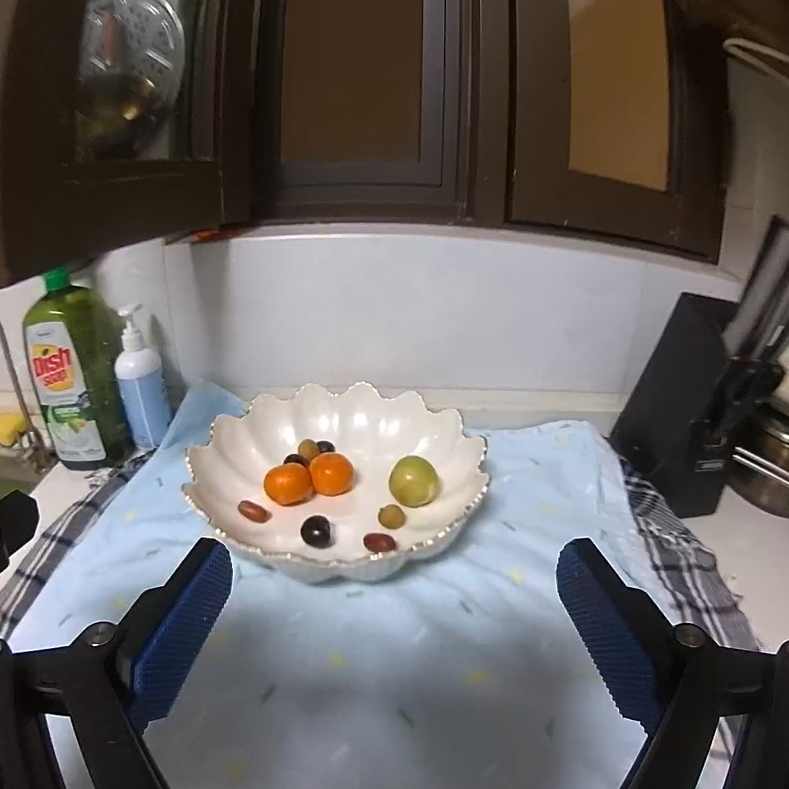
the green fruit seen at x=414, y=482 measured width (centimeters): 4.9
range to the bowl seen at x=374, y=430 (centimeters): 51.4
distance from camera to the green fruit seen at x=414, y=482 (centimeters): 41.2
